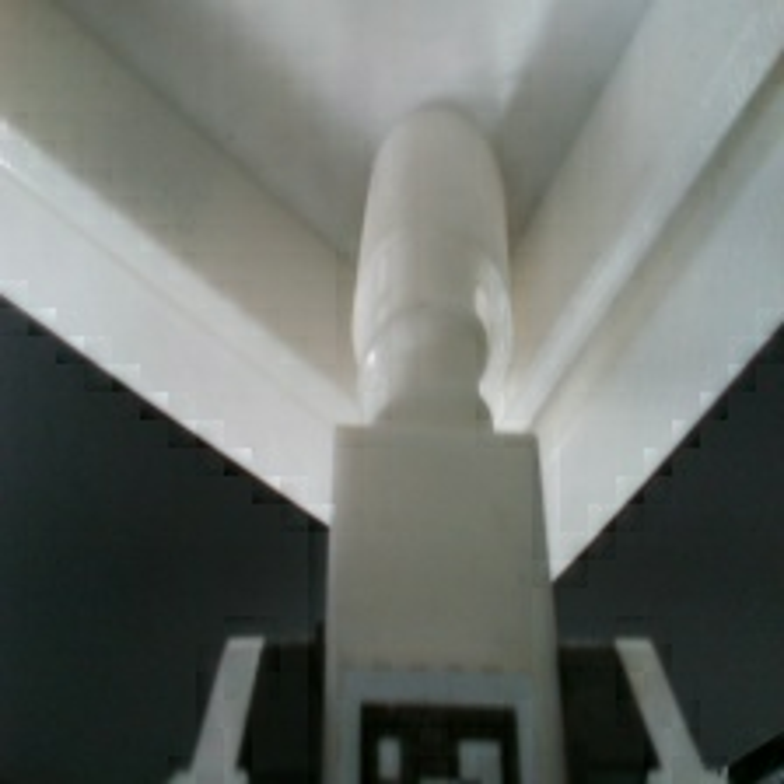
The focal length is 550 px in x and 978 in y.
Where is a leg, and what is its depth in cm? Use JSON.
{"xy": [439, 334], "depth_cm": 8.4}
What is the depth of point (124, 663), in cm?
24.0
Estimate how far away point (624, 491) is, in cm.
12.8
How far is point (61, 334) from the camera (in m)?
0.12
